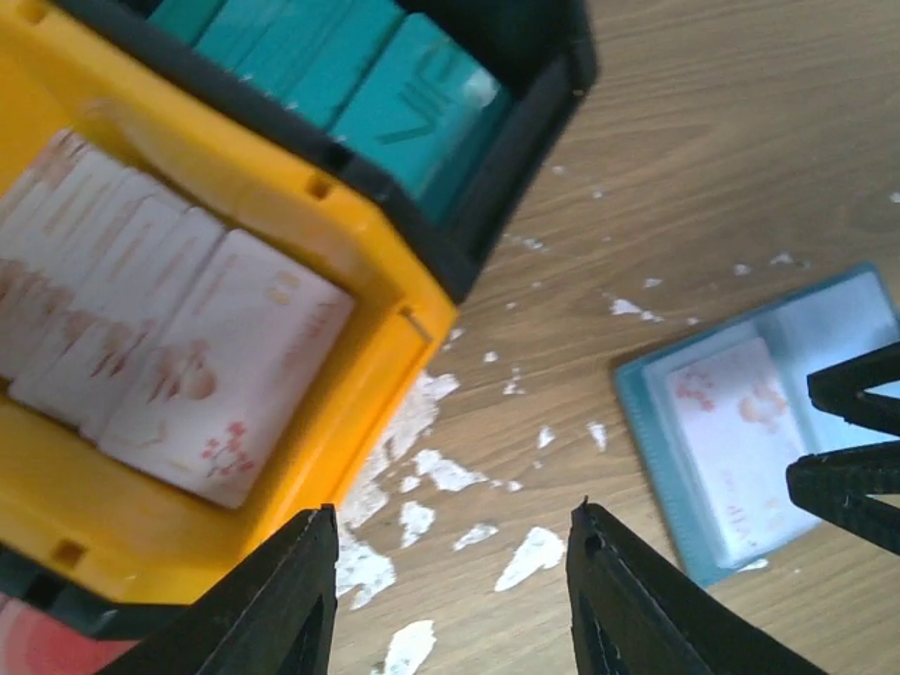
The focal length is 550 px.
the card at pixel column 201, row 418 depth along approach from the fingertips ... 99mm
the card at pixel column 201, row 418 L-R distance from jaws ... left by 91mm
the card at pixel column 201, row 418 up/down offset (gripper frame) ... down by 40mm
